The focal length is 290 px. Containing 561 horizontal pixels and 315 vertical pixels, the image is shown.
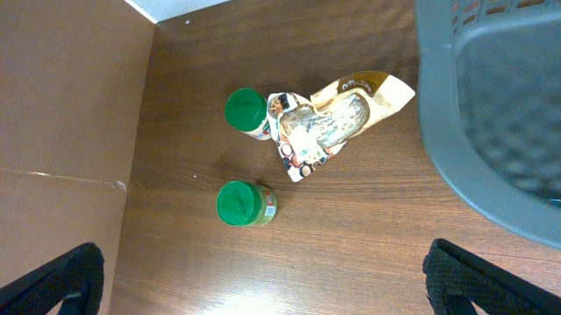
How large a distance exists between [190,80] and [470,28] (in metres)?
0.516

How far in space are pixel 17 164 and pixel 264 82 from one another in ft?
1.423

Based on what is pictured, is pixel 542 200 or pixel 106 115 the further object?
pixel 106 115

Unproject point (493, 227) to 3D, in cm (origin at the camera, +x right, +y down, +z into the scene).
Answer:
(26.3, 8.7, 35.0)

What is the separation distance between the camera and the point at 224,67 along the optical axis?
590 mm

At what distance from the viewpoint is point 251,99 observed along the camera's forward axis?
443 mm

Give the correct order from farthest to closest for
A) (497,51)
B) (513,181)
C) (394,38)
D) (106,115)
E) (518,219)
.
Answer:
(106,115)
(394,38)
(497,51)
(513,181)
(518,219)

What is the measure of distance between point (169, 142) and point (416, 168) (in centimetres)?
48.7

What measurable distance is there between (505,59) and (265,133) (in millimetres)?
344

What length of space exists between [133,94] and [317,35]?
17.31 inches

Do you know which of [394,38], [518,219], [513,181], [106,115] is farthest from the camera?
[106,115]

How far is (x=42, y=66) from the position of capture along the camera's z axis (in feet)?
1.615

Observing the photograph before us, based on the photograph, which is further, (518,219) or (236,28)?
(236,28)

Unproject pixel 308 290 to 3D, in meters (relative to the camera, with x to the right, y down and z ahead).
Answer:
(0.041, 0.203, 0.432)

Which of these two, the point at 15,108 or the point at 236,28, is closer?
the point at 15,108

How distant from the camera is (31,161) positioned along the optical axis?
18.76 inches

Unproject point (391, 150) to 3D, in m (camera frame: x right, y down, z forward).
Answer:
(0.162, -0.012, 0.420)

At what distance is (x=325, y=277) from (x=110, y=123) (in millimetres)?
533

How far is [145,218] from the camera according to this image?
1.983ft

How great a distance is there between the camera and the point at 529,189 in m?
0.322

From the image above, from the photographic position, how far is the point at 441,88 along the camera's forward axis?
0.147 meters

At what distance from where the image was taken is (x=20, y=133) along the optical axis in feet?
1.519

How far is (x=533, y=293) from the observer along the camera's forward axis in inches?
2.43
